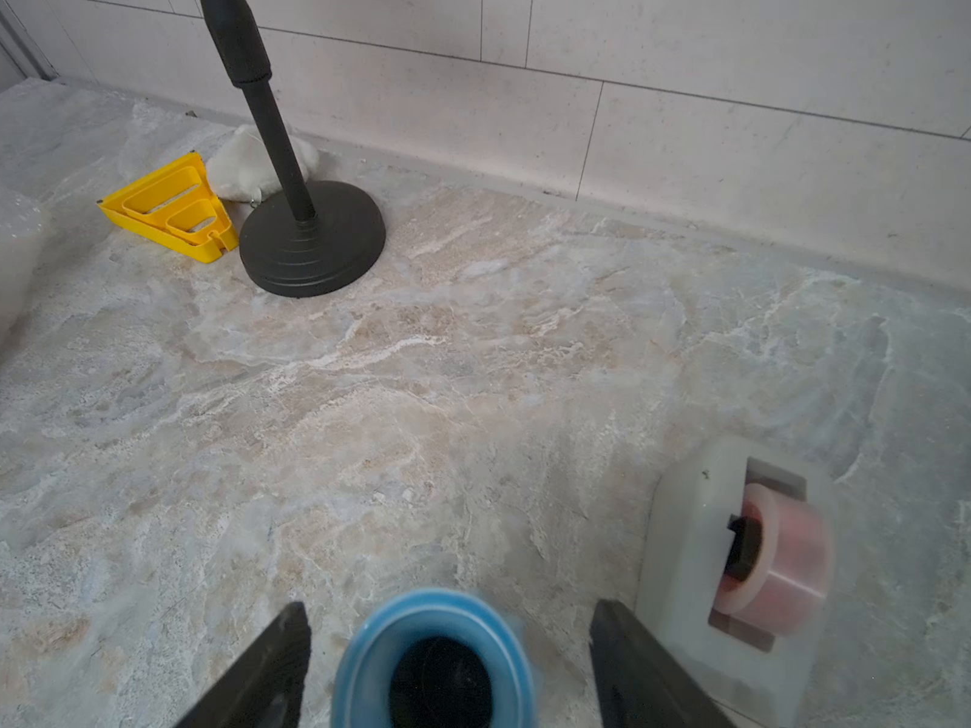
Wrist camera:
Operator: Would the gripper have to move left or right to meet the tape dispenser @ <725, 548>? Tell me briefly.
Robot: From what I can see, right.
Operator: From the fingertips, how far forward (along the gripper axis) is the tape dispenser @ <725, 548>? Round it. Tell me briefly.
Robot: 6 cm forward.
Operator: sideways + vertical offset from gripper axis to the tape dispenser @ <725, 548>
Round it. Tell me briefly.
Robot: Move the gripper 11 cm right and 4 cm down.
